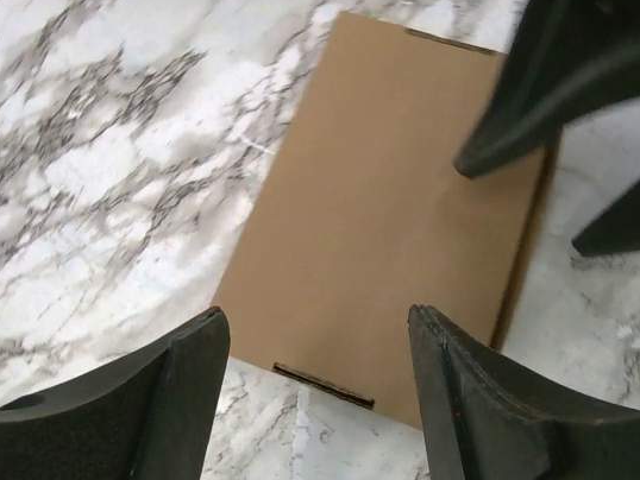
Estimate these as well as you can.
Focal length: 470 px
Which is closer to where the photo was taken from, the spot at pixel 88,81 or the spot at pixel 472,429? spot at pixel 472,429
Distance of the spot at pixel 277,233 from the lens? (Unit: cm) 23.4
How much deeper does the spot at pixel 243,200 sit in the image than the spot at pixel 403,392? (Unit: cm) 7.1
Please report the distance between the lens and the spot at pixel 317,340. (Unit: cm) 21.6
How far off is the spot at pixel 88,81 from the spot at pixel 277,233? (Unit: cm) 18.1
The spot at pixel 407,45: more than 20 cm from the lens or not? Yes.
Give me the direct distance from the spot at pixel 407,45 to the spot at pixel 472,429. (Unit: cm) 22.7
